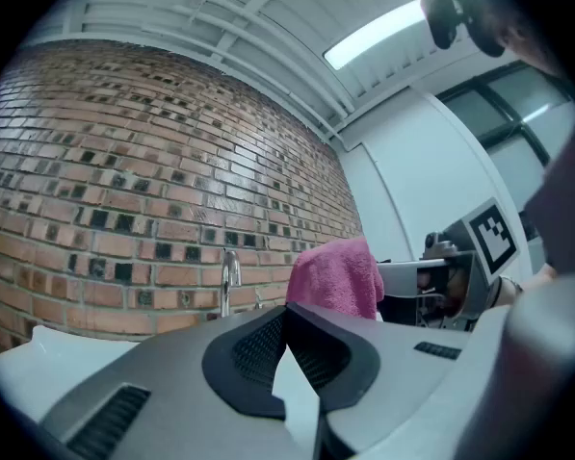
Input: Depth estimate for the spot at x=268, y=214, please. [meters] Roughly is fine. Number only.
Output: 0.60
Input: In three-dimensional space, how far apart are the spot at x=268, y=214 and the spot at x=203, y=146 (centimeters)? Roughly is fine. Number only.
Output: 38
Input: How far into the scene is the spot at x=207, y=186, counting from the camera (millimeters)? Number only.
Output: 452
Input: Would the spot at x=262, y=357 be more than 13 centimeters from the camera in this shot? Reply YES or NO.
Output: NO
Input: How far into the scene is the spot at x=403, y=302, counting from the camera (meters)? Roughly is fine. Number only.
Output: 0.12
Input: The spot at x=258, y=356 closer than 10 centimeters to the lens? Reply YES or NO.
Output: YES
